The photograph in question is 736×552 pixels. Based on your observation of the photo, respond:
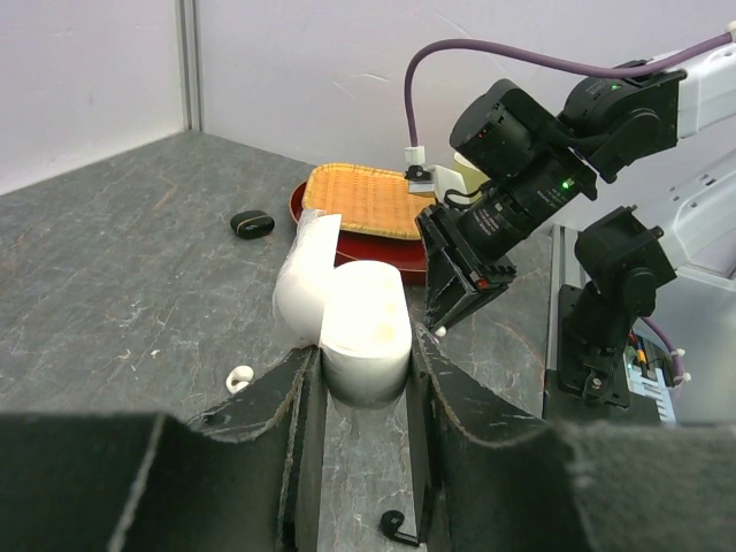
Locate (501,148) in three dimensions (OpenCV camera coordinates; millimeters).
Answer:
(101, -102, 358)

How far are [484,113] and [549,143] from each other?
0.185ft

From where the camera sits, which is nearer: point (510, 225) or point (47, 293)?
point (510, 225)

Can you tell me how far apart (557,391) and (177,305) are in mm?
397

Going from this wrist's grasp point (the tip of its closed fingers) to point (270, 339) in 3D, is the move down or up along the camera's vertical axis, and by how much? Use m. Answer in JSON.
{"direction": "down", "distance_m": 0.043}

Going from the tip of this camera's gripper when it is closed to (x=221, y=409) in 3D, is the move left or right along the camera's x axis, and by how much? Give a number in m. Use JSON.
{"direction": "left", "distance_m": 0.026}

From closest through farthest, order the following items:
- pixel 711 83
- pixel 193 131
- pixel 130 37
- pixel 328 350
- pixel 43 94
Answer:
1. pixel 328 350
2. pixel 711 83
3. pixel 43 94
4. pixel 130 37
5. pixel 193 131

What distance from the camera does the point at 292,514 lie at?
2.85 inches

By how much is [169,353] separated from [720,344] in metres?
0.642

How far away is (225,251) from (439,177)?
27.7 cm

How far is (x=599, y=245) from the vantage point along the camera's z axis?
451 mm

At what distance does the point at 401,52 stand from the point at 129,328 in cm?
57.5

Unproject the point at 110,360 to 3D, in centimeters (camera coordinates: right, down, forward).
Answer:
(-23.2, 7.3, 39.3)

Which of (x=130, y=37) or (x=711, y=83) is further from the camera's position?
(x=130, y=37)

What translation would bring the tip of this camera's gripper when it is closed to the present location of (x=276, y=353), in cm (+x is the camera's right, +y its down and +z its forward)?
(-9.3, 5.5, 28.4)

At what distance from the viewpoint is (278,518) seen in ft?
0.212

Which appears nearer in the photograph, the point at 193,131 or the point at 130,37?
the point at 130,37

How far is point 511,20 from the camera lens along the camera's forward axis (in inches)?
25.58

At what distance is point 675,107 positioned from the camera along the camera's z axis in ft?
1.075

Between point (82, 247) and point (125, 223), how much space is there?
0.068m

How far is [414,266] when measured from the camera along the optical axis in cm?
59.0

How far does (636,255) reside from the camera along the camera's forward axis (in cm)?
42.2

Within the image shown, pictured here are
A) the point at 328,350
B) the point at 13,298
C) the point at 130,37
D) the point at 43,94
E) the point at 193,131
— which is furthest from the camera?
the point at 193,131

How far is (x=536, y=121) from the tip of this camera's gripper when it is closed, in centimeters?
27.3

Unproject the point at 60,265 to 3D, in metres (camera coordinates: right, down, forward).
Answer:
(-0.343, -0.014, 0.486)

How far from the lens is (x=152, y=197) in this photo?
636 millimetres

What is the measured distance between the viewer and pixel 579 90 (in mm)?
363
